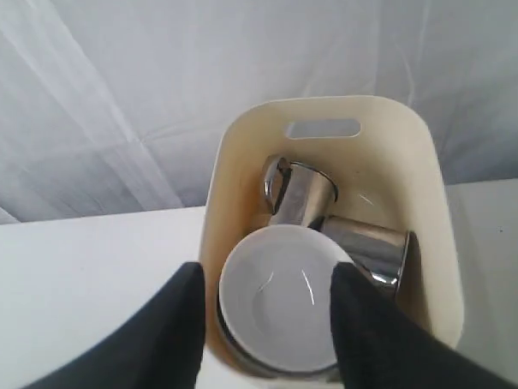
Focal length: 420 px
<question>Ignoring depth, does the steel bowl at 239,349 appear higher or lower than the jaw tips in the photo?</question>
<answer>The steel bowl at 239,349 is lower in the photo.</answer>
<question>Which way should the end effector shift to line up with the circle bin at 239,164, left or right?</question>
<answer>Hmm, left.</answer>
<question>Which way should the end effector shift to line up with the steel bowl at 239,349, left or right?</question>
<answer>Hmm, left.</answer>
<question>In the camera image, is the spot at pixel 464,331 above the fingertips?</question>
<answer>No.</answer>
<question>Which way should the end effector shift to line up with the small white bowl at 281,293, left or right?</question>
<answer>Hmm, right.</answer>
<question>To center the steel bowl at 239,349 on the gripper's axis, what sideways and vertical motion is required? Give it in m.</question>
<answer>The gripper should go 0.017 metres left and 0.137 metres down.</answer>
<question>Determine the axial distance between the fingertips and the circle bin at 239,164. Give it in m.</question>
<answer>0.266 metres ahead.</answer>
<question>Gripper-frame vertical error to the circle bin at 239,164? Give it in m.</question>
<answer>Move the gripper 0.051 metres down.</answer>
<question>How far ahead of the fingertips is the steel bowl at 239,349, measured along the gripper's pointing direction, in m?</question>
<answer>Roughly 0.128 metres.</answer>
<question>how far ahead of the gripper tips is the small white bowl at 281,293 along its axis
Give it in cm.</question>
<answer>16.7 centimetres or so.</answer>
